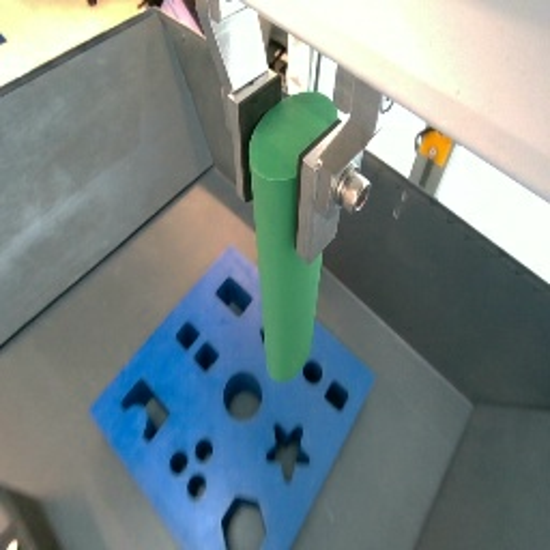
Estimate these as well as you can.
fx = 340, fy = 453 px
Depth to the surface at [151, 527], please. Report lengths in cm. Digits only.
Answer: 35.9
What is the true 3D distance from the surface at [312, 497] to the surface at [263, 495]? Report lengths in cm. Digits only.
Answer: 4.9
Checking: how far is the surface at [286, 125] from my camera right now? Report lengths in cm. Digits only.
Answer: 13.0
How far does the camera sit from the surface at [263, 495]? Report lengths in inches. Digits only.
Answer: 13.0
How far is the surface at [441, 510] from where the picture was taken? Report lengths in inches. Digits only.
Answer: 14.3
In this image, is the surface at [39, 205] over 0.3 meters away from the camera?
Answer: yes
